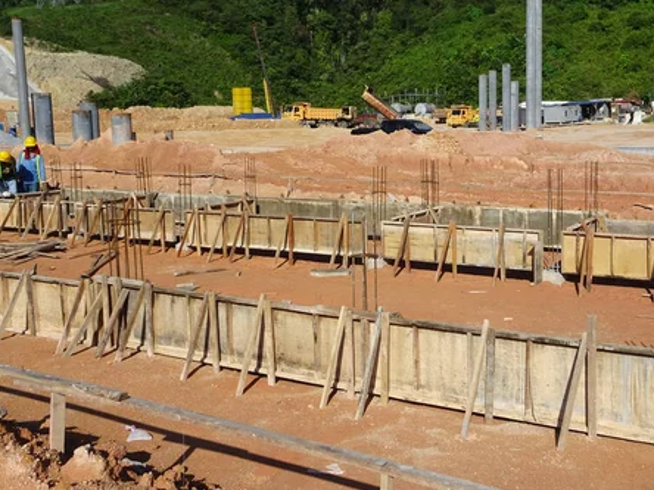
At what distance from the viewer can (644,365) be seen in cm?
835

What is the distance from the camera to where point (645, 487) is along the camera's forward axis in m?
7.53

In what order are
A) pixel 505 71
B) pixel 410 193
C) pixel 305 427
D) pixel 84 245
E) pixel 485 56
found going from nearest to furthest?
pixel 305 427 → pixel 84 245 → pixel 410 193 → pixel 505 71 → pixel 485 56

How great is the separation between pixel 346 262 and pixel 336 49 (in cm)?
6068

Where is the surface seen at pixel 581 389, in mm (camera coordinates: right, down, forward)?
(2512, 1427, 8647)

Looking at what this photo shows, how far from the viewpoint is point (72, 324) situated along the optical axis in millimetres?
12685

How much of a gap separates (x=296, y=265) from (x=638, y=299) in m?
6.78

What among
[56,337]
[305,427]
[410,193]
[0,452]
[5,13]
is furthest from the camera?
[5,13]

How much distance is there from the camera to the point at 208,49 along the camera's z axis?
239 feet

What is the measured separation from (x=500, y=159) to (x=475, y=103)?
30875mm

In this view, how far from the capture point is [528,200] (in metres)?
22.4

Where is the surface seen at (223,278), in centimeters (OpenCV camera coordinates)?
(-195, 64, 1672)

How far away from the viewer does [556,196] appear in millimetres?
22026

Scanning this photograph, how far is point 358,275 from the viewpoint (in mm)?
16516

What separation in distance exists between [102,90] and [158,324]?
51.8 m

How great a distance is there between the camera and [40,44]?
65042 mm

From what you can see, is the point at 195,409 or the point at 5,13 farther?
the point at 5,13

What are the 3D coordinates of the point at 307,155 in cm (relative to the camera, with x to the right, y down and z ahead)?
(-66, -303, 2987)

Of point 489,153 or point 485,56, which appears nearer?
point 489,153

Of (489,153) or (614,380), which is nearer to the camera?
(614,380)

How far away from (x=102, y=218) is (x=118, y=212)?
563mm

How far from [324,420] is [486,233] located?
23.9ft

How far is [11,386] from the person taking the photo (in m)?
10.8
